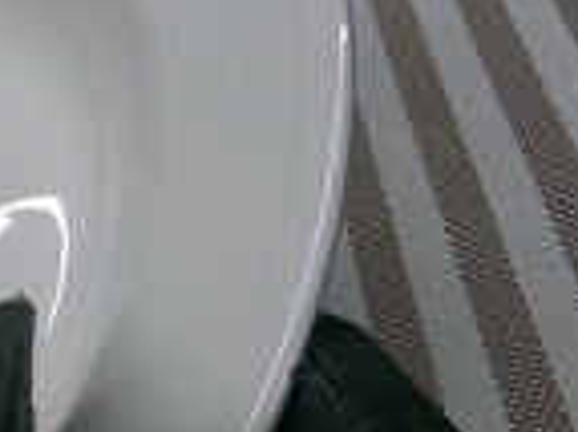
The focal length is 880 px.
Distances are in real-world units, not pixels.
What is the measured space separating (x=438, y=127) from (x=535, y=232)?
1.76 inches

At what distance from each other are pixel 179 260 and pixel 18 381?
2.4 centimetres

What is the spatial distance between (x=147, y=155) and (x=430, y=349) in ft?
0.386

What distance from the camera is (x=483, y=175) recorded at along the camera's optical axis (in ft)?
0.805

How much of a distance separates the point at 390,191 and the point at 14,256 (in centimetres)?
12.2

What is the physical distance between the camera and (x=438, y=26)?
286 mm

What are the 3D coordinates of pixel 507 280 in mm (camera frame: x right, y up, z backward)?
(49, -16, -223)

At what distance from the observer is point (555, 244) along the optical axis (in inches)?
8.92

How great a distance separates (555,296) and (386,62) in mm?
96

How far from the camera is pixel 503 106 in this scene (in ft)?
0.847

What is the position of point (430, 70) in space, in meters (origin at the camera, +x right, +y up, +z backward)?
(0.038, 0.041, -0.274)

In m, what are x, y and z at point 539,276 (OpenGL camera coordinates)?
(0.056, -0.015, -0.222)

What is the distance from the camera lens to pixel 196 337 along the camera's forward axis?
0.295ft

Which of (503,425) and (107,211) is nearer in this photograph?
(107,211)

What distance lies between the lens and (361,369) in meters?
0.085

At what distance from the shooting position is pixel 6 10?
0.573 ft

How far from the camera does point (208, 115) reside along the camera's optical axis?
10.4cm

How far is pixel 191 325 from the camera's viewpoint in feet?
0.298

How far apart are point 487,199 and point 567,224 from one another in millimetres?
20
